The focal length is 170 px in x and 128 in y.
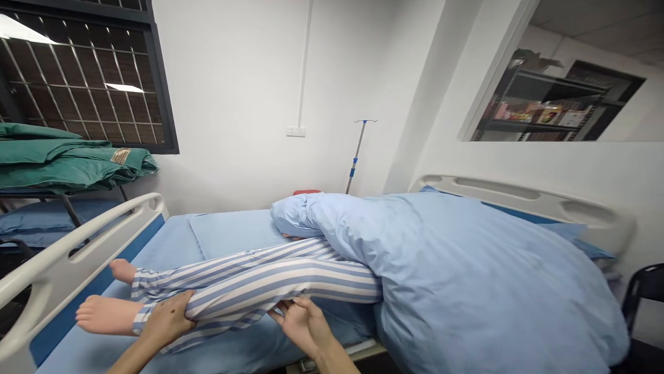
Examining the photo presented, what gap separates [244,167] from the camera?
1.46 metres

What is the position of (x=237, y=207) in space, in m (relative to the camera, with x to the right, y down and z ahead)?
(-0.955, 0.277, 1.576)

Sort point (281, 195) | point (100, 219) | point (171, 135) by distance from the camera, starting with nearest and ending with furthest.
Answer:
point (100, 219), point (171, 135), point (281, 195)

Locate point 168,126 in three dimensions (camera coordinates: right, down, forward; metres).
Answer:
(-1.221, -0.616, 1.016)

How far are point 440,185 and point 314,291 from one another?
146.0 cm

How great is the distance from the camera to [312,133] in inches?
61.70

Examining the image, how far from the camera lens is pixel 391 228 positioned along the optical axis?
1.857 feet

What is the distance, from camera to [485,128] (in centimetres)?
207.9

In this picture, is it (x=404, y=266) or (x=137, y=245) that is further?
(x=137, y=245)

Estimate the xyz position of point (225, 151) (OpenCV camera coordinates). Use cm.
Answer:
(-92.7, -41.8, 132.3)

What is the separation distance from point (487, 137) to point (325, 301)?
2.53m

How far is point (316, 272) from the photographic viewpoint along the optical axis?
0.39 meters

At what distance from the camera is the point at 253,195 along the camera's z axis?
1.58 m

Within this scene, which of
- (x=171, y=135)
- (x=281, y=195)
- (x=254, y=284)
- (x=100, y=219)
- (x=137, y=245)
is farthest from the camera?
(x=281, y=195)

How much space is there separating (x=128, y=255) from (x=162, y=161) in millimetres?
1028

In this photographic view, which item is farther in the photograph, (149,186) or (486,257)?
(149,186)

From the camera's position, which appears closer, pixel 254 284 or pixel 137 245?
pixel 254 284

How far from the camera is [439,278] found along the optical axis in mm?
451

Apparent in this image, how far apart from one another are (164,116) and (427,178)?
2.19 metres

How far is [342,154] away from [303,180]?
0.49m

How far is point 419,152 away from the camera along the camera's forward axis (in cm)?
172.4

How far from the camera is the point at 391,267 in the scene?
0.47 metres

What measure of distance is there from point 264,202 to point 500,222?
150.3cm
